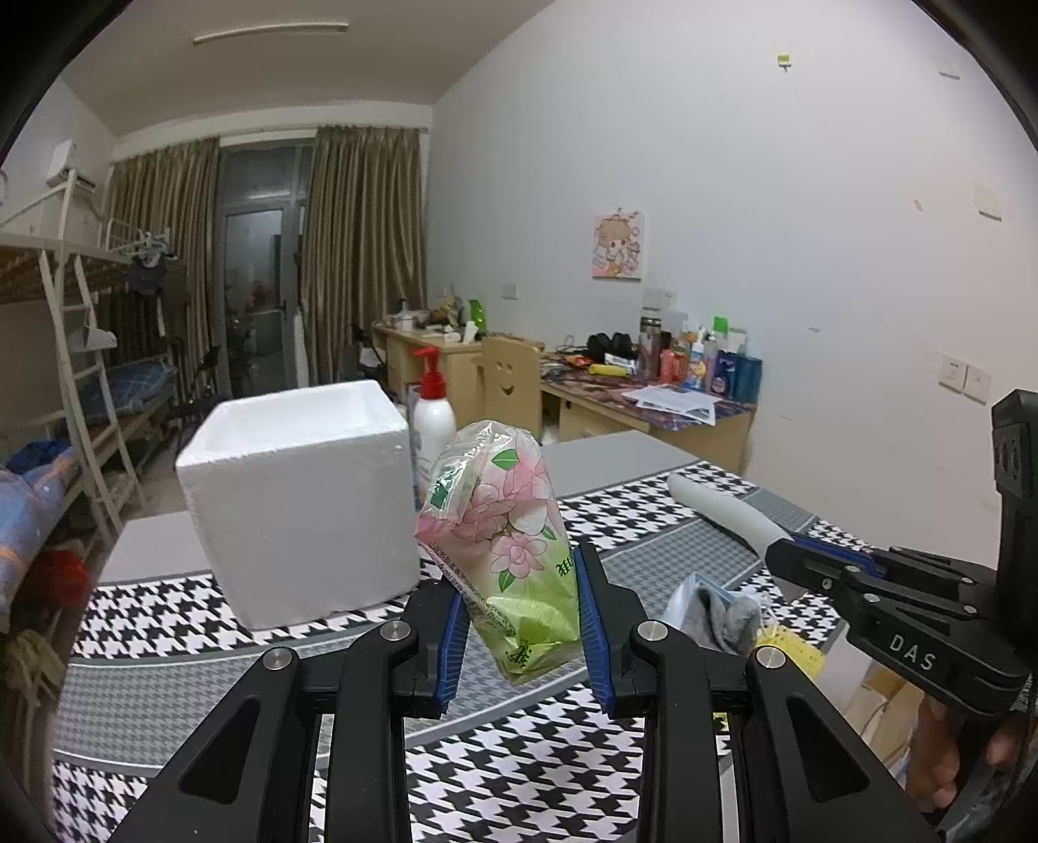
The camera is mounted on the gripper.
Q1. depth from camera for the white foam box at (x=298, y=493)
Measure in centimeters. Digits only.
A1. 24.8

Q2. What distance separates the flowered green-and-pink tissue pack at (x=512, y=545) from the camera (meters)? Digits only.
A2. 0.103

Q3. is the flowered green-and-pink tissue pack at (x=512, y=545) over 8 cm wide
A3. no

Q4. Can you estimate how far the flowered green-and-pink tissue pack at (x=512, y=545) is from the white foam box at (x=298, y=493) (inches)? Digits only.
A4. 8.3

